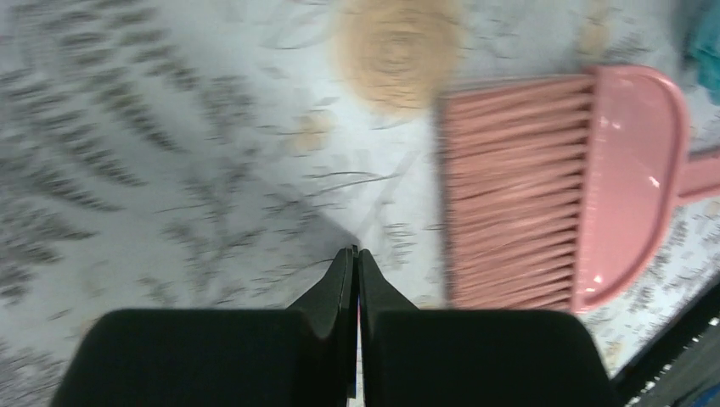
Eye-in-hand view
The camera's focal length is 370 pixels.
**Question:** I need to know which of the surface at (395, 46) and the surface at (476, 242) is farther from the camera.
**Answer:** surface at (476, 242)

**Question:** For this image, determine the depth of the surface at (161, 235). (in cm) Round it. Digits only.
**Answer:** 13

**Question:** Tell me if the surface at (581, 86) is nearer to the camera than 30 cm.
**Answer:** Yes.

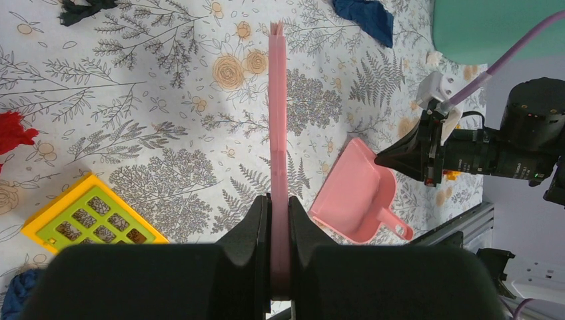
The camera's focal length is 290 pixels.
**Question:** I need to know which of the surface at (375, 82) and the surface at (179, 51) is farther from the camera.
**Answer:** surface at (375, 82)

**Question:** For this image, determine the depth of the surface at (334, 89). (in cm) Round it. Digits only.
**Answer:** 43

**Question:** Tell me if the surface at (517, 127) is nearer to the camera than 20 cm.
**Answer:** No.

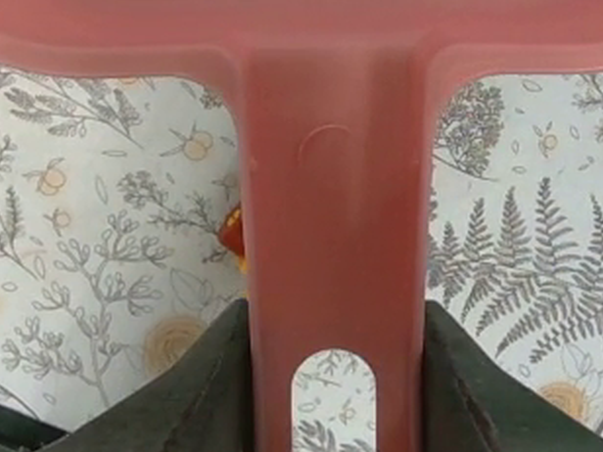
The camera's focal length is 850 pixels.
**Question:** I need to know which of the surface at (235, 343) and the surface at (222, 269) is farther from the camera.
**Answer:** surface at (222, 269)

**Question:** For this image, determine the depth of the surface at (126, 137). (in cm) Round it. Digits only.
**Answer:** 40

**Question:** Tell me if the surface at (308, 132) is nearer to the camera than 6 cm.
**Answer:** No.

